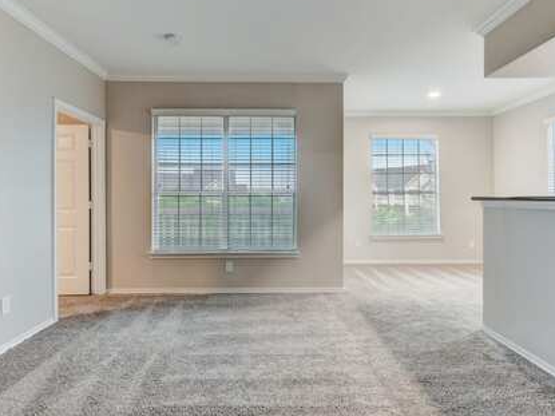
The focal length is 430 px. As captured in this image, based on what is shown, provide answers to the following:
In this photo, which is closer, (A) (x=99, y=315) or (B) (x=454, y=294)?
(A) (x=99, y=315)

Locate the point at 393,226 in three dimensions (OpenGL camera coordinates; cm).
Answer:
(201, -32, -742)

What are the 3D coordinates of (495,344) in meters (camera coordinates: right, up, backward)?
(1.67, -1.04, -3.33)

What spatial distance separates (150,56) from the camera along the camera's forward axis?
4.37 metres

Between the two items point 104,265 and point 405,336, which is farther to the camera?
point 104,265

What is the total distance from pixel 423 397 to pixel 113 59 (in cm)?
421

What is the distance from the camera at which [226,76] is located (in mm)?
5033

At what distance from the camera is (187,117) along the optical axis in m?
5.06

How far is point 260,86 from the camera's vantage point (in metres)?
5.10

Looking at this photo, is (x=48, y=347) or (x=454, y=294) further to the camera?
(x=454, y=294)

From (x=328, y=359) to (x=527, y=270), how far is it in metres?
1.55

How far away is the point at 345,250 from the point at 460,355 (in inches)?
168

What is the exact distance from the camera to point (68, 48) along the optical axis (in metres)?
4.05

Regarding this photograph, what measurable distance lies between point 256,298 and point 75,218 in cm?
226

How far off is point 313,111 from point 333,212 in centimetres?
123

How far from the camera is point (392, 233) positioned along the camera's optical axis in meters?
7.41

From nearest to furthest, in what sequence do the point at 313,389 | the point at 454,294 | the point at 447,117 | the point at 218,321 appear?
the point at 313,389 → the point at 218,321 → the point at 454,294 → the point at 447,117

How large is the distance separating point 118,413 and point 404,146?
20.8 feet

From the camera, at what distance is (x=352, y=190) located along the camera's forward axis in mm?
7347

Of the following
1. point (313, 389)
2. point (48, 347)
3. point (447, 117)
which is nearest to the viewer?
point (313, 389)

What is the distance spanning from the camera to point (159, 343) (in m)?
3.40

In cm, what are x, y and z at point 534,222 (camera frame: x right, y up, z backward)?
(179, -10, -298)

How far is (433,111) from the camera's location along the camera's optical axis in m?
7.23
